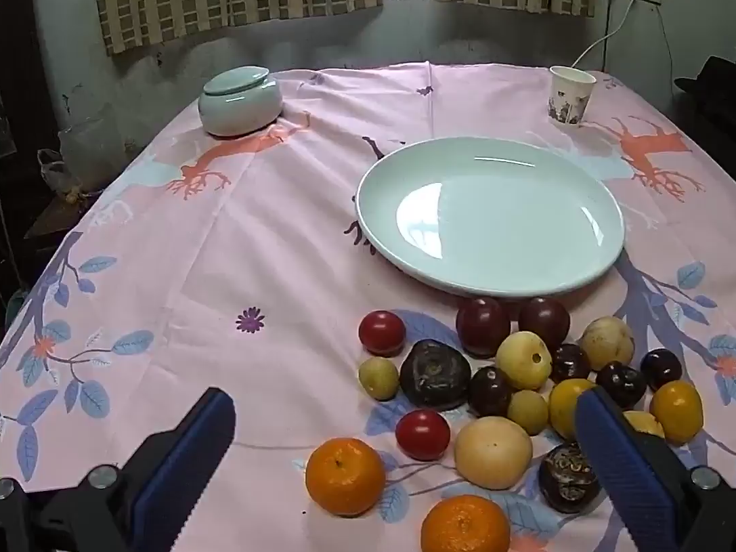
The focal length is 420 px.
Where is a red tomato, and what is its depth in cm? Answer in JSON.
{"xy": [423, 435], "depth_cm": 22.7}
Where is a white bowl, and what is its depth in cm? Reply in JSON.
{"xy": [242, 99], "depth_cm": 55.5}
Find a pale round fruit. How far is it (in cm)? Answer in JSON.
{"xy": [495, 450], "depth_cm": 21.2}
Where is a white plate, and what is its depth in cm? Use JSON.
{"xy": [472, 215], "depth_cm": 40.7}
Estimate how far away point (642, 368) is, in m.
0.26
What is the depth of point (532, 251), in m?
0.37
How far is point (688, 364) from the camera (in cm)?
27.0
